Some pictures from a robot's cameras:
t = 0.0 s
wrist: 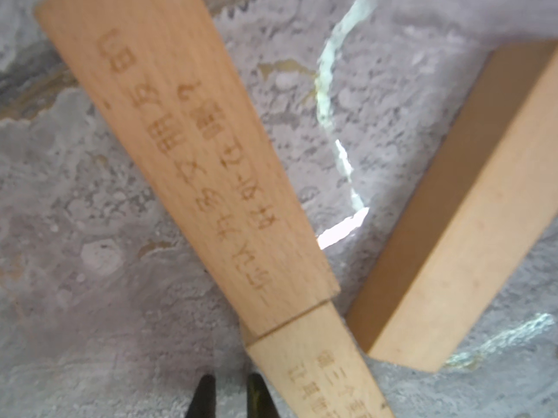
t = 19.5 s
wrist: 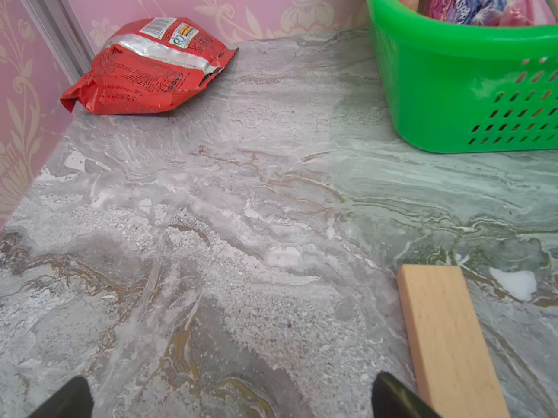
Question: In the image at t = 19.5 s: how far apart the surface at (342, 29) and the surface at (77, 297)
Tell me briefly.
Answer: The distance is about 39.0 cm.

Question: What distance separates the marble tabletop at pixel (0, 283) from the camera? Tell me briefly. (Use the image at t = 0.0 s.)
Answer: 6.5 cm or so.

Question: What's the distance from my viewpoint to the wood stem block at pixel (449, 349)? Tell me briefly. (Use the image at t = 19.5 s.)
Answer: Roughly 14.9 cm.

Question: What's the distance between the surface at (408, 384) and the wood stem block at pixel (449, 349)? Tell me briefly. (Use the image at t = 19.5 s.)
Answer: That's roughly 2.5 cm.

